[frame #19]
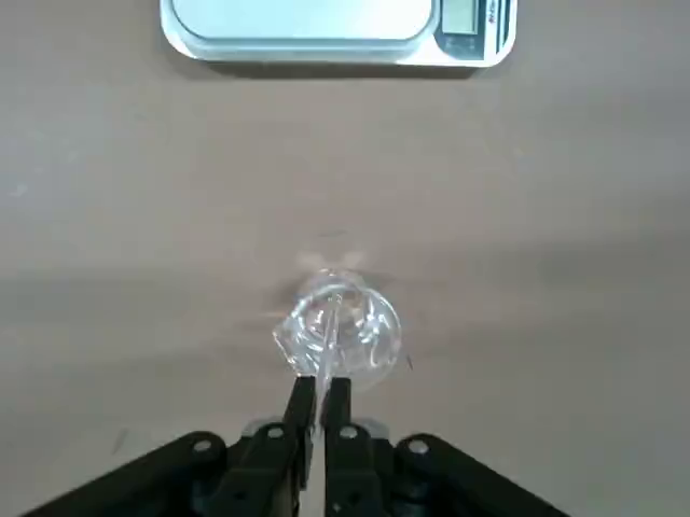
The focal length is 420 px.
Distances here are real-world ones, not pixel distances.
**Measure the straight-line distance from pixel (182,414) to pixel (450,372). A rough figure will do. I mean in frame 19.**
19 centimeters

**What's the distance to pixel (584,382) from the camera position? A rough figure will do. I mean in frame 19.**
31 centimeters

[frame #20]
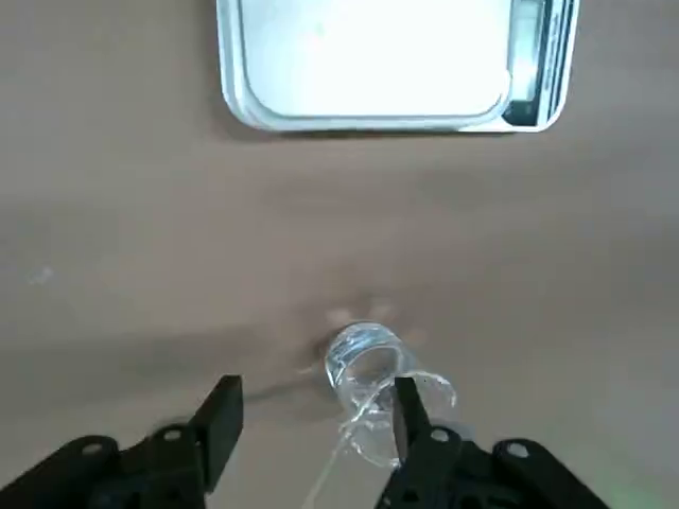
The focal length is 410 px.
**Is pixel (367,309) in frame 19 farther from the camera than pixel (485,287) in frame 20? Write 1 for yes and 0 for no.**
0

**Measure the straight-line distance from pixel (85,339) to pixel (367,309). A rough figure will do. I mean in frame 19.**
19 centimeters

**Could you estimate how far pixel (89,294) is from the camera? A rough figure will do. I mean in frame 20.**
22 centimeters

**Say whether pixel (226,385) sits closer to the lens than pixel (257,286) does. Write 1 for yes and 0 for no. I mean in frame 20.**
1

